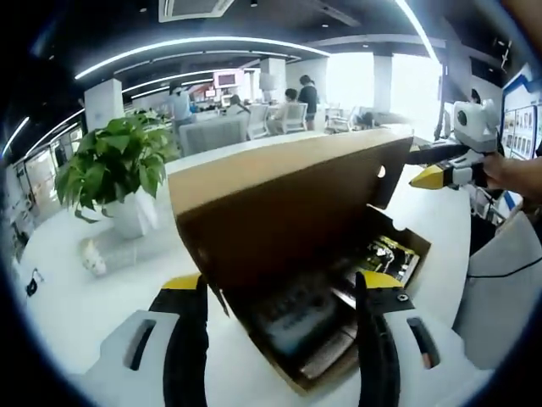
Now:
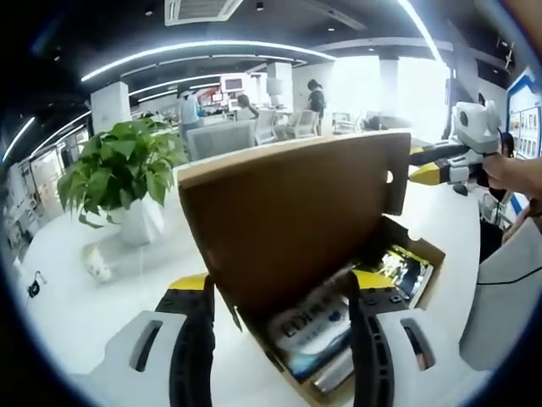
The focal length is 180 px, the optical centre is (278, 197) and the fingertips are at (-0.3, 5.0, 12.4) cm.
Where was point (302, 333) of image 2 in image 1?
[287, 318]
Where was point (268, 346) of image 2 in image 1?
[253, 328]
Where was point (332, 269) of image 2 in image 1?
[317, 256]
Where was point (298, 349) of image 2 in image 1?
[282, 333]
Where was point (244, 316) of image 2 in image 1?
[230, 301]
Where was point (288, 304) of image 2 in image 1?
[273, 290]
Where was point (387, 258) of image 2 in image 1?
[372, 247]
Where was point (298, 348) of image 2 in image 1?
[282, 333]
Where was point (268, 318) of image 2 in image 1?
[254, 302]
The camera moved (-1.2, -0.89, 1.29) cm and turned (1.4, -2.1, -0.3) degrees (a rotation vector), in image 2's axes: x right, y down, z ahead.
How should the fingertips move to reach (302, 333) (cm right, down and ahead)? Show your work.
Match in image 1: (287, 318)
Lens distortion: too large to triangulate
Estimated depth ≈ 16.2 cm
Right of the camera ≈ 2.8 cm
Down from the camera ≈ 15.7 cm
From the fingertips = (right, down, depth) - fingertips = (2.8, 15.7, 16.2) - (-0.3, 5.0, 12.4) = (3.1, 10.7, 3.8) cm
Between the fingers? no
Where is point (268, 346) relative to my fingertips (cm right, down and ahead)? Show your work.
Match in image 1: (253, 328)
Lens distortion: too large to triangulate
Estimated depth ≈ 15.4 cm
Right of the camera ≈ -1.1 cm
Down from the camera ≈ 17.2 cm
From the fingertips = (right, down, depth) - fingertips = (-1.1, 17.2, 15.4) - (-0.3, 5.0, 12.4) = (-0.8, 12.2, 3.0) cm
Between the fingers? no
